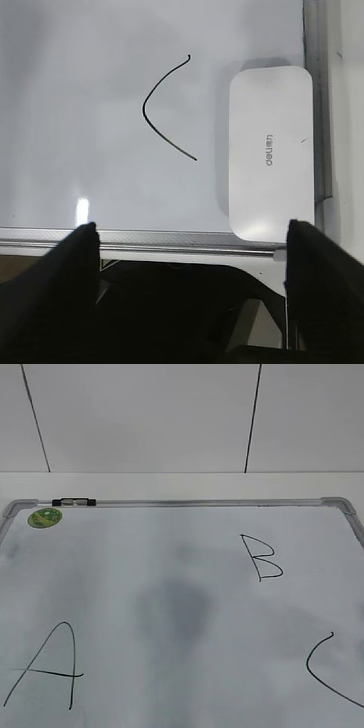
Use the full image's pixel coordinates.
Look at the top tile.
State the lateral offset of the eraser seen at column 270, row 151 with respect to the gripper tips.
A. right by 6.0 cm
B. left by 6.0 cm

A

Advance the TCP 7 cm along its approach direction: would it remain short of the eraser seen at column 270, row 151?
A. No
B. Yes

B

